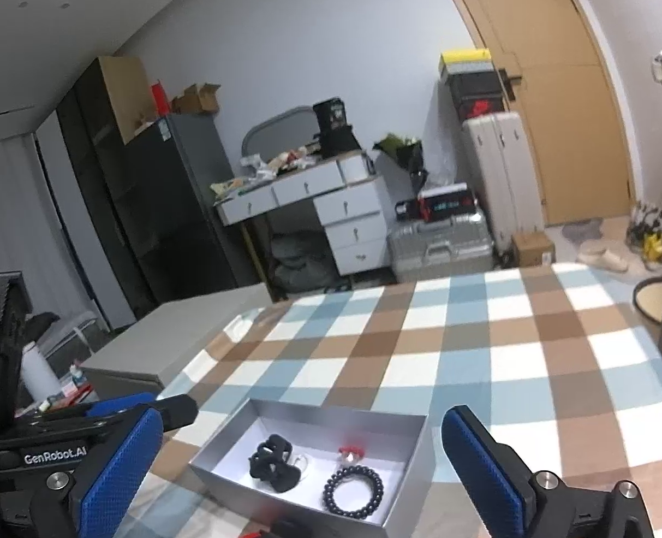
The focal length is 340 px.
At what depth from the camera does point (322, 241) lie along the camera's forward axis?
83.00 inches

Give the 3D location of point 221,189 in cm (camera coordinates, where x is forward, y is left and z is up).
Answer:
(206.8, 69.6, 52.7)

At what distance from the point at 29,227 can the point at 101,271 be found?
3.178 ft

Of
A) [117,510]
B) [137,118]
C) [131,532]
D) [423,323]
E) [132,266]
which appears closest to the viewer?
[117,510]

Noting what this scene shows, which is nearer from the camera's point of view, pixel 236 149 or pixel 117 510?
pixel 117 510

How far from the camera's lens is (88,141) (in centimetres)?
209.4

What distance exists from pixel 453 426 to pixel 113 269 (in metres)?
3.107

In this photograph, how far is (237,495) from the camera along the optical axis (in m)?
0.209

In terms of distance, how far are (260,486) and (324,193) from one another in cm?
160.3

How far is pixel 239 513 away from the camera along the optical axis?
0.229m

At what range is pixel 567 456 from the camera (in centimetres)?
18.8

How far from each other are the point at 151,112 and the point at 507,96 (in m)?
2.497

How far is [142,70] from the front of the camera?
7.173ft

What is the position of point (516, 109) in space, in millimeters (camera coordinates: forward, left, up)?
(1668, -1133, 1000)

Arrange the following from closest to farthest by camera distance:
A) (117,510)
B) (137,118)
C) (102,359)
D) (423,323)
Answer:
(117,510)
(423,323)
(102,359)
(137,118)

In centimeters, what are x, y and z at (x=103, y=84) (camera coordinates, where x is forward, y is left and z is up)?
(185.7, 166.7, 149.1)

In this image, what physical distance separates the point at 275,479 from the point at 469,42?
2.257 m

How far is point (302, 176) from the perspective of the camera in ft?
5.674

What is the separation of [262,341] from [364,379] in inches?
9.90

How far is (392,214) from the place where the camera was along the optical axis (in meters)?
1.887

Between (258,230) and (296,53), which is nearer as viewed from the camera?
(296,53)

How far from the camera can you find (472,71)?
1.353m

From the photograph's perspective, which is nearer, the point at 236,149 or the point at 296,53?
the point at 296,53
